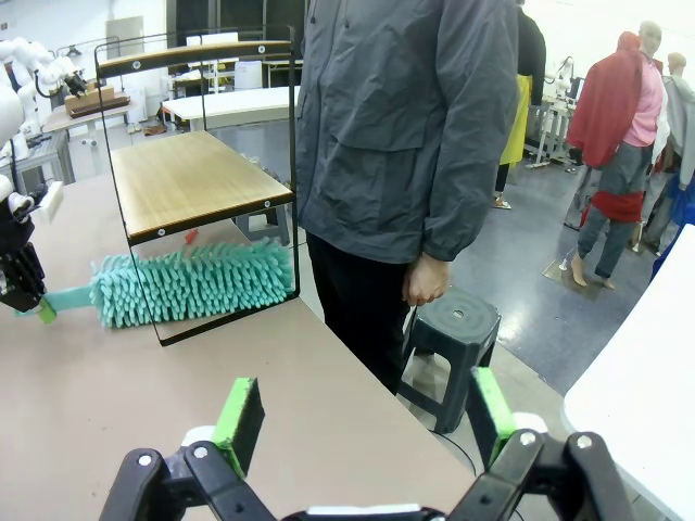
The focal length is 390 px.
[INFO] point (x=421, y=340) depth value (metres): 1.26
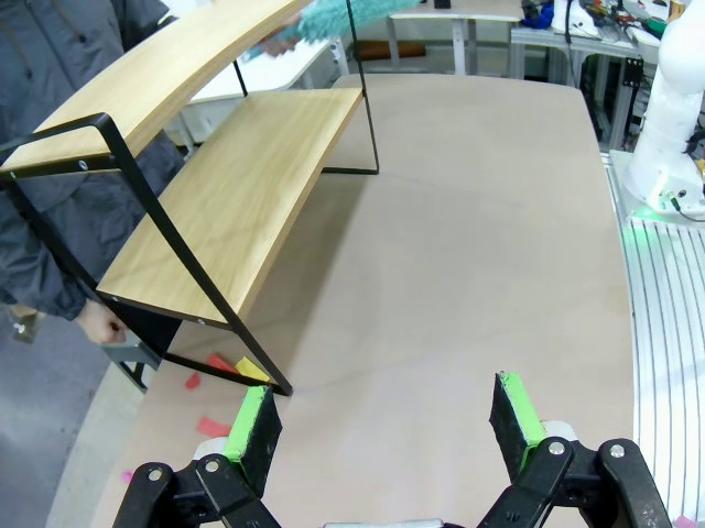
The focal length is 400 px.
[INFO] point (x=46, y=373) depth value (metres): 1.61
